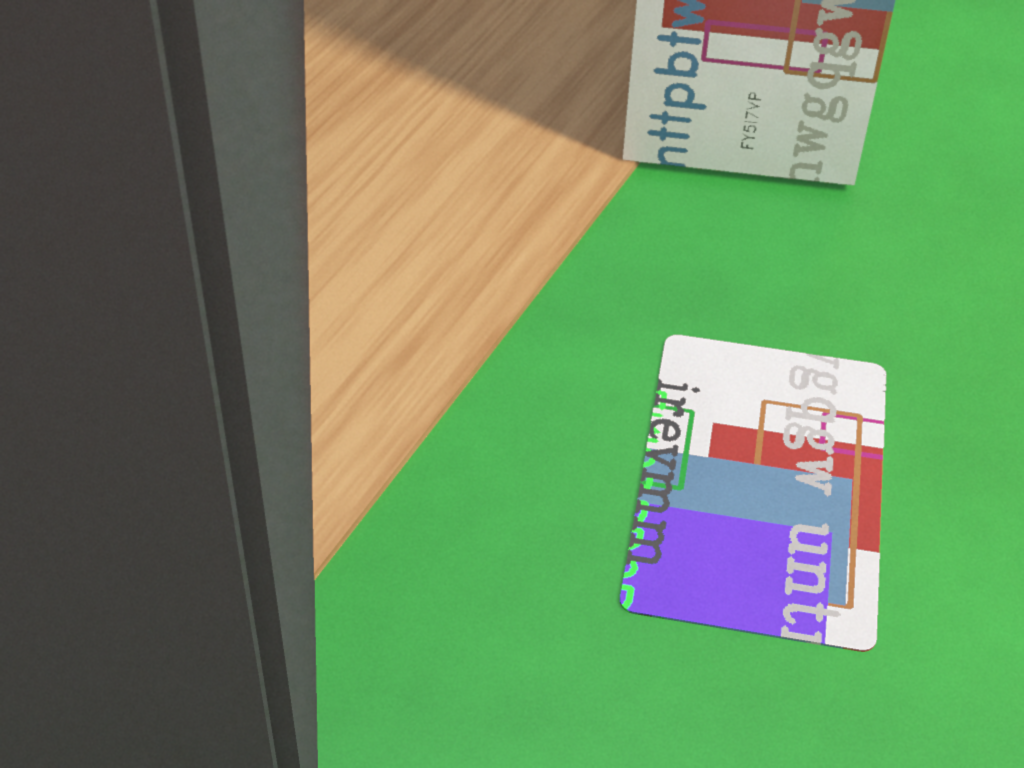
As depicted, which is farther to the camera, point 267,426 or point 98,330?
point 267,426

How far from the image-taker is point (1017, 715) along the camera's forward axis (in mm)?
321

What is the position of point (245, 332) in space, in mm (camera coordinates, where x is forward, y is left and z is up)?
(192, 32, 6)

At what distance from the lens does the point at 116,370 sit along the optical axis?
0.591 feet

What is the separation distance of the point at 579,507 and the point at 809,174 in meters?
0.13

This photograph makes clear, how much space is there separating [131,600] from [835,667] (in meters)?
0.17

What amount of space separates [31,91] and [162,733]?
11.3 cm

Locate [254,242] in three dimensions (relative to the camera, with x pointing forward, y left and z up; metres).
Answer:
(0.216, 0.035, 0.019)

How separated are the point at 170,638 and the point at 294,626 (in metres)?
0.04

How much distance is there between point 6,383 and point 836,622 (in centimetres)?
20.6

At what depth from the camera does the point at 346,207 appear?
42.5 centimetres

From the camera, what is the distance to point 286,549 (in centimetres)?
24.9

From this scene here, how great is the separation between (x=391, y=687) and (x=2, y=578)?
0.426ft

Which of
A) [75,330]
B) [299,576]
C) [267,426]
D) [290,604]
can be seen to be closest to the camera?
[75,330]

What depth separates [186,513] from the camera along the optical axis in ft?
0.65

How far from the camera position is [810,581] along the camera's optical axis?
0.34 metres

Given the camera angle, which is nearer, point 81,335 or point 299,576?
point 81,335

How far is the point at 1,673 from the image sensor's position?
219 millimetres

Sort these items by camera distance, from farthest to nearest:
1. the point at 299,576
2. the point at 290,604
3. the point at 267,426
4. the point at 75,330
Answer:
1. the point at 299,576
2. the point at 290,604
3. the point at 267,426
4. the point at 75,330

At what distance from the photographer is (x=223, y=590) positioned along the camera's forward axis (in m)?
0.21

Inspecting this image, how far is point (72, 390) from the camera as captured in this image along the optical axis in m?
0.18

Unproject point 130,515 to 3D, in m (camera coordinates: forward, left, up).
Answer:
(0.198, 0.048, -0.016)
